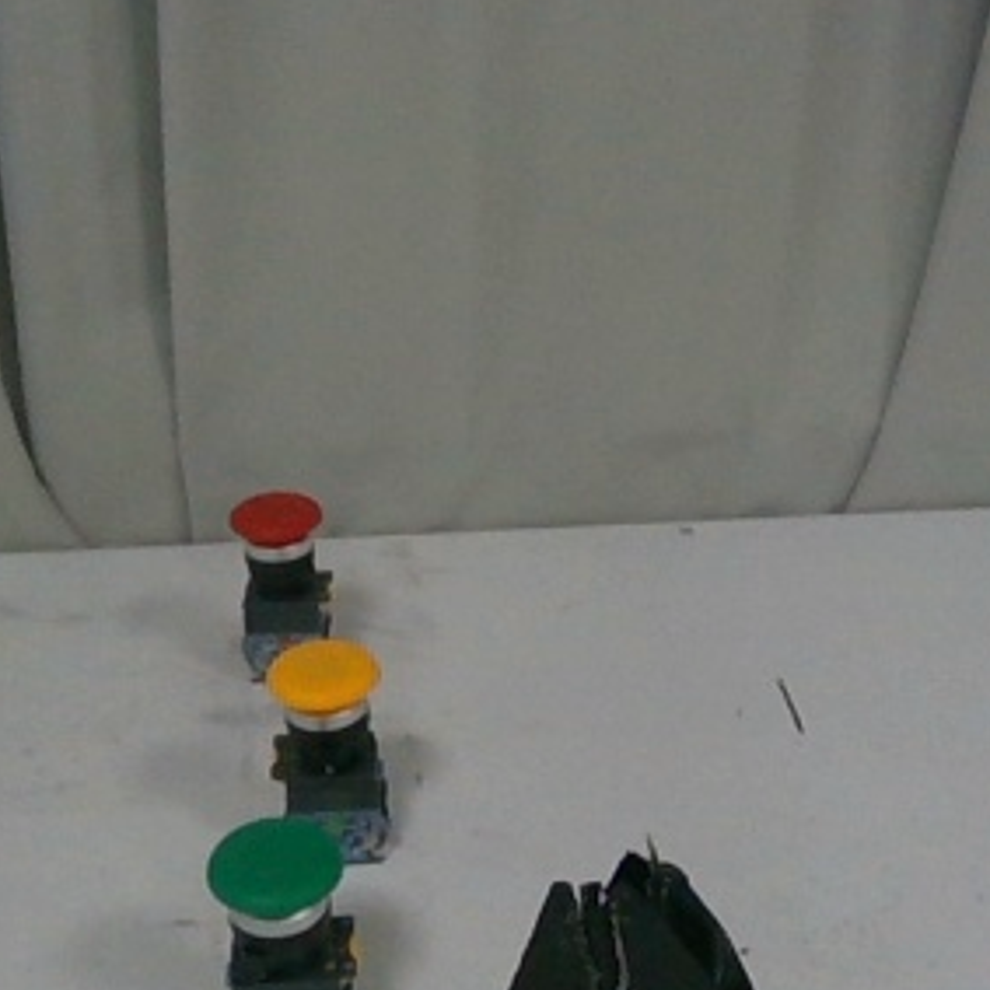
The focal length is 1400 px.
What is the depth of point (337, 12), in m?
0.549
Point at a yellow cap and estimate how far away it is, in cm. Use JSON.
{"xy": [327, 676], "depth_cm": 46.7}
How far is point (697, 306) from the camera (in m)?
0.633
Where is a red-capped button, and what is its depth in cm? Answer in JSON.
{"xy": [271, 519], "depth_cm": 57.0}
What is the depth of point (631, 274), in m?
0.622
